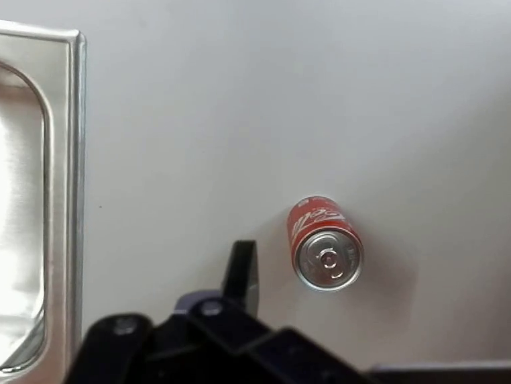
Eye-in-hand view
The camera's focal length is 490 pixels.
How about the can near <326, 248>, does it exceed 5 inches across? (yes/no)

No.

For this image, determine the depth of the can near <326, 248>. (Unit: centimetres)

Approximately 37.7 centimetres.

